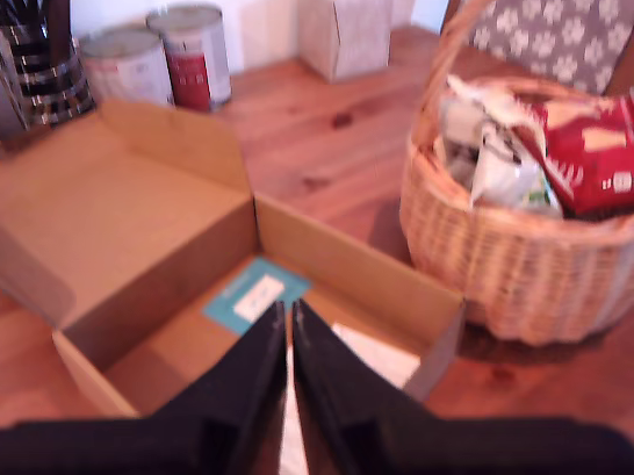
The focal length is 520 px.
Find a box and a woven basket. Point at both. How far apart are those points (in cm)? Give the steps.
Box: pixel (344, 22), depth ~ 72.7 cm
Woven basket: pixel (545, 280), depth ~ 35.0 cm
Gap across the image ~ 31.1 cm
Depth gap = 72.7 - 35.0 = 37.7 cm
Distance = sqrt(gap across the image**2 + depth gap**2) = sqrt(31.1**2 + 37.7**2) = 48.9 cm
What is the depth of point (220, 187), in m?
0.481
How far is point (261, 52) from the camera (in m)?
0.837
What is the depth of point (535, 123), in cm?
35.4
